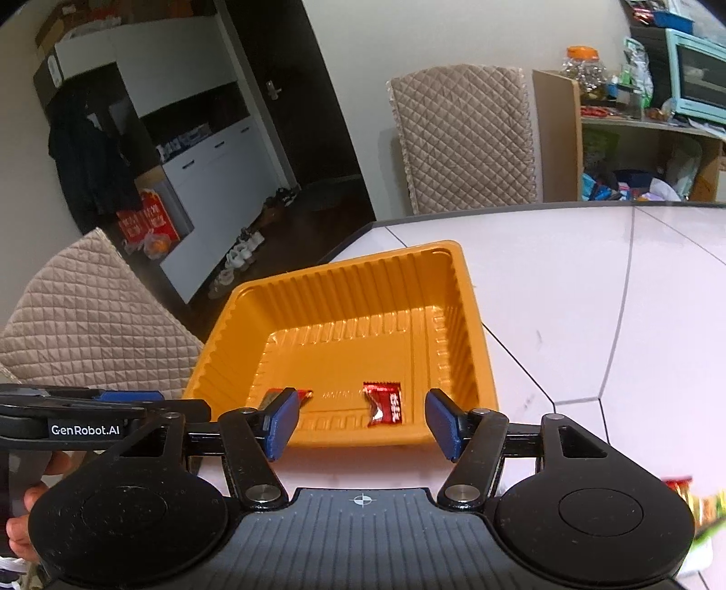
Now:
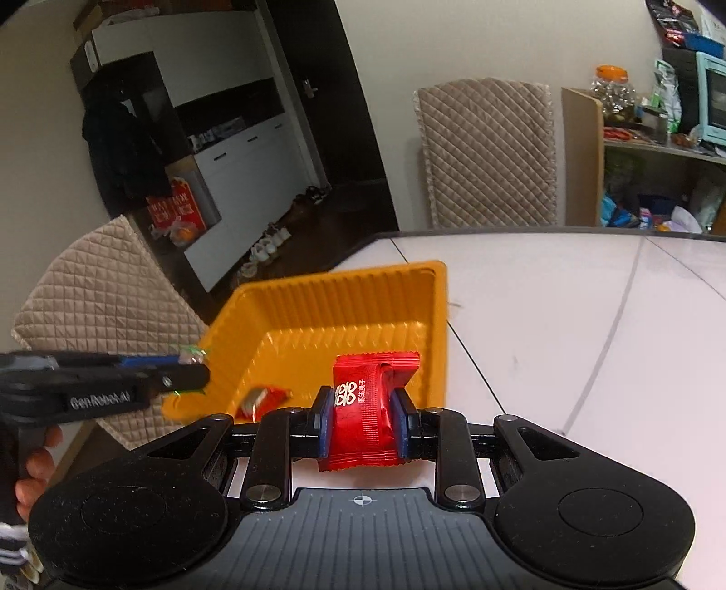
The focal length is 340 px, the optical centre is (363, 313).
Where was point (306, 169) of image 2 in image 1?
[275, 171]
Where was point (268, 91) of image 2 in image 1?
[233, 95]
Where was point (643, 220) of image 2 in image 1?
[622, 194]
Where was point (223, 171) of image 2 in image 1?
[193, 179]
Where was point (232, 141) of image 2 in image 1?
[199, 148]
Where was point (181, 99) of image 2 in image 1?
[147, 109]
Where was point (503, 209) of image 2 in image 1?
[483, 193]
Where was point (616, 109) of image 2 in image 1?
[589, 88]
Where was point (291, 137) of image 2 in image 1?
[258, 140]
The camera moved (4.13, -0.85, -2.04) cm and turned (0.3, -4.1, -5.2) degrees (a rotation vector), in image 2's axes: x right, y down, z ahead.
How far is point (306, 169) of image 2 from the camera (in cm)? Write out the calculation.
Same point in image 1: (275, 171)
Lens distortion: too large to triangulate
Estimated depth ≈ 297.9 cm
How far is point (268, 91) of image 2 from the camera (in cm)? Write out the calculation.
Same point in image 1: (233, 95)
Lens distortion: too large to triangulate
Estimated depth ≈ 241.3 cm
